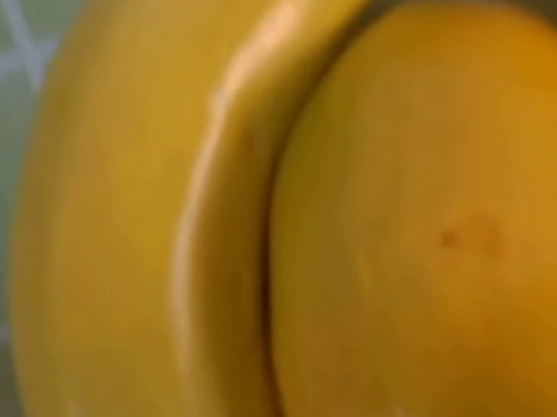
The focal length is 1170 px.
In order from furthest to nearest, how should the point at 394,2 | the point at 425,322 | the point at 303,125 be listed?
the point at 394,2
the point at 303,125
the point at 425,322

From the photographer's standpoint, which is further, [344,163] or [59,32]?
[59,32]

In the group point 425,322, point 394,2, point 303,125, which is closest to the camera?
point 425,322

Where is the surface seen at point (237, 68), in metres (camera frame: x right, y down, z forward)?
(-0.005, -0.018, 0.154)

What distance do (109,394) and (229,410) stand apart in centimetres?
1.6

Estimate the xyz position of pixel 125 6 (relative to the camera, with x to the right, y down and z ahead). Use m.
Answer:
(-0.020, -0.026, 0.156)

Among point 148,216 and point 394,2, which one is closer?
point 148,216

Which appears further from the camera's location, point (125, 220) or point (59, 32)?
point (59, 32)

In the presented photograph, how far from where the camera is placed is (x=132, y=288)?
0.15m

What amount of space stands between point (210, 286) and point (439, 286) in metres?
0.04

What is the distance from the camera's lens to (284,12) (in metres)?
0.15

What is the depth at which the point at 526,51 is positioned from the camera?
0.15m

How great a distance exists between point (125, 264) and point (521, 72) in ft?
0.19

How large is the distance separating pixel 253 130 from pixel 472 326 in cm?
4.2

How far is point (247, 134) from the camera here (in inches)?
6.15

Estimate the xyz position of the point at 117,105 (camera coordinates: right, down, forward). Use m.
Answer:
(-0.021, -0.013, 0.155)

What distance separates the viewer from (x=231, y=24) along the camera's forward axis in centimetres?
15.4

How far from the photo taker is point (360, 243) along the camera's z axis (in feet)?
0.46

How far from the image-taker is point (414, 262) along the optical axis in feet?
0.45

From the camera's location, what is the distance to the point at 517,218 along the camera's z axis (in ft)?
0.45

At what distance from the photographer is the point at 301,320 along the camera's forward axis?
147mm

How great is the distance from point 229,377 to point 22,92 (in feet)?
0.21
